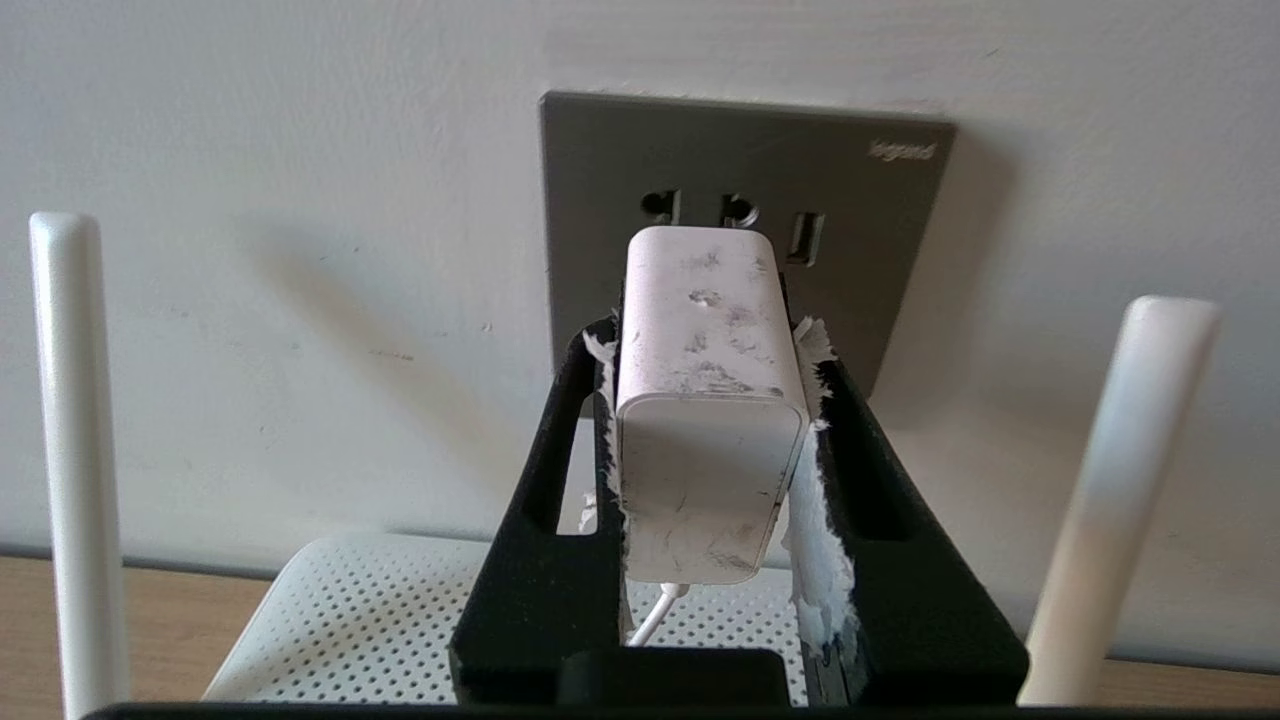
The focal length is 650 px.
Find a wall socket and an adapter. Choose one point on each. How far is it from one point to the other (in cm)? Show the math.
Wall socket: pixel (850, 230), depth ≈ 15.9 cm
Adapter: pixel (705, 400), depth ≈ 9.6 cm
Difference in the image plane ≈ 5.7 cm
Depth difference = 15.9 − 9.6 = 6.3 cm
Straight-line distance = √(difference in the image plane² + depth difference²) = √(5.7² + 6.3²) = 8.5 cm
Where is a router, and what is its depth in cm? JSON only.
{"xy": [340, 621], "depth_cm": 21.6}
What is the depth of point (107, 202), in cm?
17.7
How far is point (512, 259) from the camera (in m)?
0.18
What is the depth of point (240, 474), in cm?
23.3
